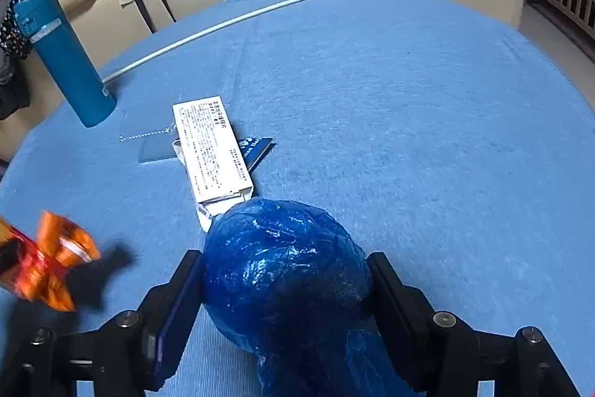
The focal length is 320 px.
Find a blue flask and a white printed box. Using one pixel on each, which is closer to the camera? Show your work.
Blue flask: at (68, 64), depth ~ 35.6 cm
White printed box: at (212, 150), depth ~ 25.8 cm
Comparison: 25.8 < 35.6
Answer: white printed box
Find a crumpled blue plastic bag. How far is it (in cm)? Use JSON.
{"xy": [291, 299], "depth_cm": 9.5}
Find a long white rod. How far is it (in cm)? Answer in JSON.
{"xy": [223, 25], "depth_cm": 54.9}
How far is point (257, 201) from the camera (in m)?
0.121
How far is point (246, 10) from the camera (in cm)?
57.6
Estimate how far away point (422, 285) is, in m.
0.187
